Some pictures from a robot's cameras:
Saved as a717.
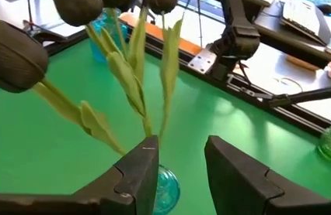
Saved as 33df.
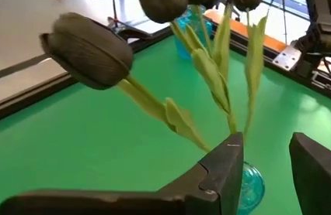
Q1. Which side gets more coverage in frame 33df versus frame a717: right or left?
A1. Left

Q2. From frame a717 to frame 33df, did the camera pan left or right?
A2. Left

